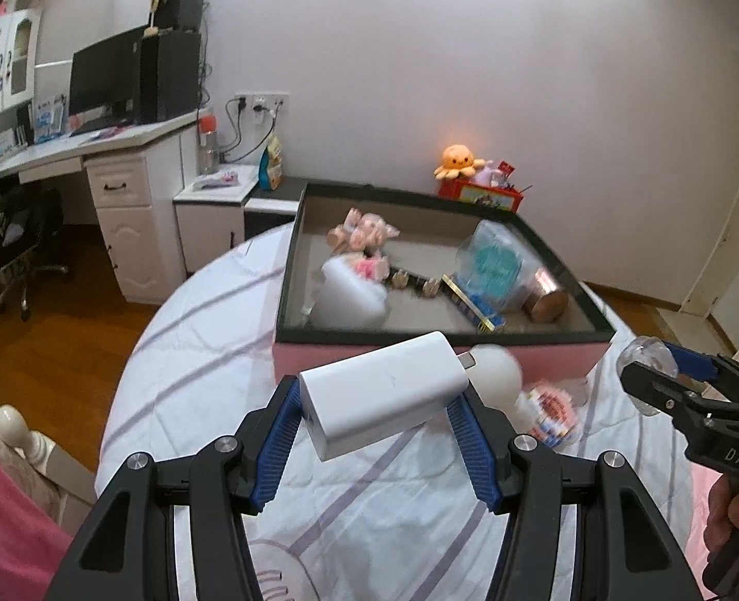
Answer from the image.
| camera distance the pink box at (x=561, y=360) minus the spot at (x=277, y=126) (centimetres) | -98.0 |
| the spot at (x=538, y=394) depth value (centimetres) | 20.4 |
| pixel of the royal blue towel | Not found |
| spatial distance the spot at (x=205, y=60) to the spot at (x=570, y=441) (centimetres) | 164.1 |
